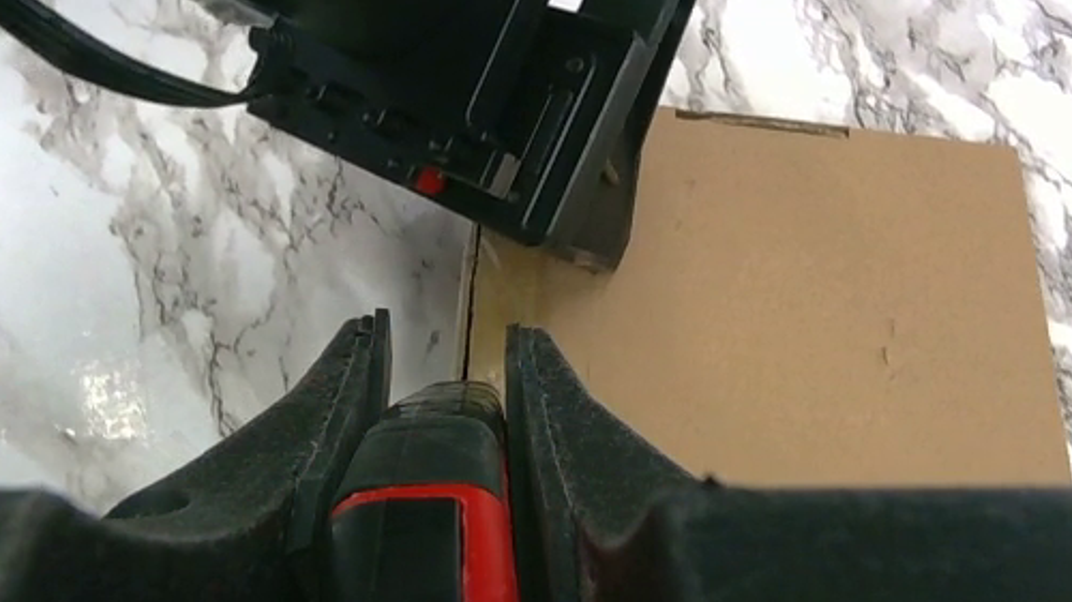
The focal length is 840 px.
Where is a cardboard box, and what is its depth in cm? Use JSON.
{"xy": [817, 315], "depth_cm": 25.7}
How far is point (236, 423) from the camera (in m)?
0.29
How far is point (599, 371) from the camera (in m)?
0.24
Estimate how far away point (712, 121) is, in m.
0.28
